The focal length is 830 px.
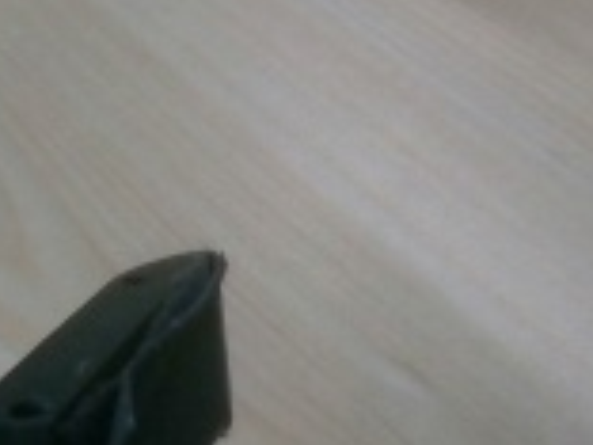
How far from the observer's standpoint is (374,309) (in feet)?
0.466

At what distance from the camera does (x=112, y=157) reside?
6.75 inches

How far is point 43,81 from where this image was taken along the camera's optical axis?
18.5 cm

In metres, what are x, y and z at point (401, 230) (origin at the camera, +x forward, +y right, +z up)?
(0.148, 0.019, -0.001)

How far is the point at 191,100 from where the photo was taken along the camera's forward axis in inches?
6.81

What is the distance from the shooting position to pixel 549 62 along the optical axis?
156 millimetres

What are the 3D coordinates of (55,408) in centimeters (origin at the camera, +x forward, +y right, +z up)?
(6.9, -1.8, -1.5)

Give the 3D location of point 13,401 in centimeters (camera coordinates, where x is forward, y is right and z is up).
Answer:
(7.1, -2.2, -1.4)

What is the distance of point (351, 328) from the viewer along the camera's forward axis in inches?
5.58

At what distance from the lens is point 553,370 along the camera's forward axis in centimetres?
12.9

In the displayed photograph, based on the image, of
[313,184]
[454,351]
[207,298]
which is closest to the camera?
[207,298]

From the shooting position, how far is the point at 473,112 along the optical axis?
0.155m

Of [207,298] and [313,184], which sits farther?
[313,184]

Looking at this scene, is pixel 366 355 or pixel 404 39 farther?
pixel 404 39

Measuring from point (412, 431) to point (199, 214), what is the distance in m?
0.058

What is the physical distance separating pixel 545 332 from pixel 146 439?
77 mm

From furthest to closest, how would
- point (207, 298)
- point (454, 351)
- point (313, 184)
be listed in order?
point (313, 184) > point (454, 351) > point (207, 298)

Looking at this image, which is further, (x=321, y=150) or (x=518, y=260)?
(x=321, y=150)

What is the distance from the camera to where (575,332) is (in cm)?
13.1

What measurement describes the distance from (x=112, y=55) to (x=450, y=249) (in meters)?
0.086

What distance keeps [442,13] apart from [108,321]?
0.359 ft

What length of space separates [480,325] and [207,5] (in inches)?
3.68
